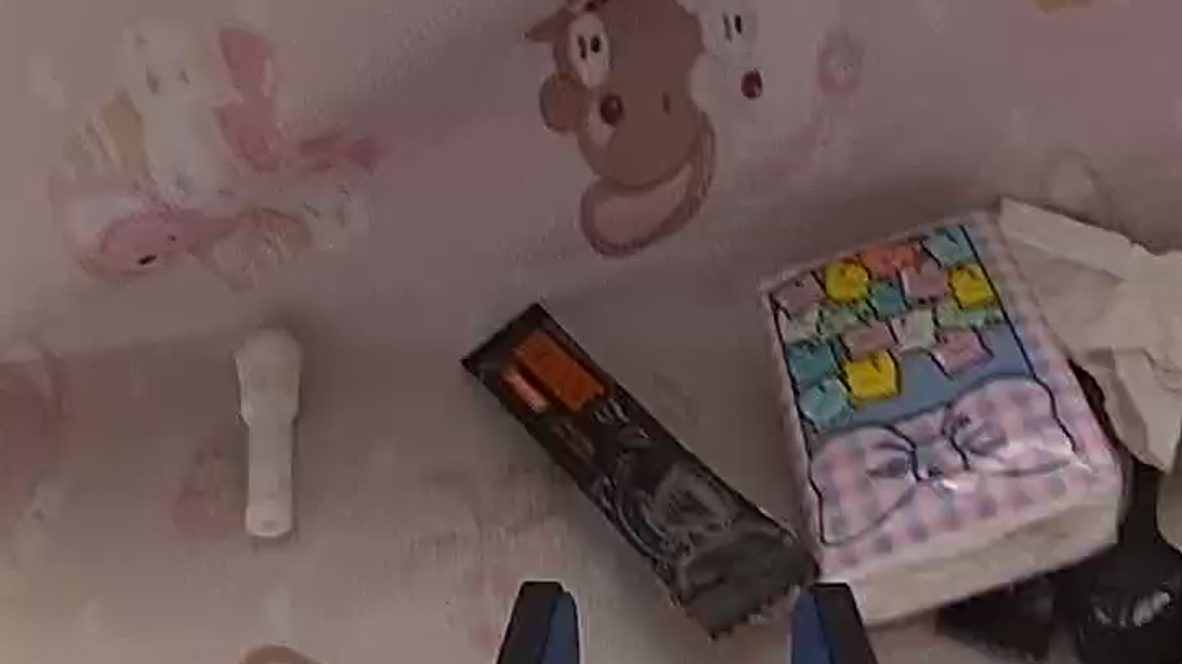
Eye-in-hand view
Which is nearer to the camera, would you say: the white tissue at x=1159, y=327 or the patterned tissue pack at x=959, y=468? The patterned tissue pack
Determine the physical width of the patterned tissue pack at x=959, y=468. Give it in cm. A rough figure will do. 5 centimeters
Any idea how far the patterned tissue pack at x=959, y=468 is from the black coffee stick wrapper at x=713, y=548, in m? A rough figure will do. 0.04 meters
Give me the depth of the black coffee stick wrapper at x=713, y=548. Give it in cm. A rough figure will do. 16 centimeters
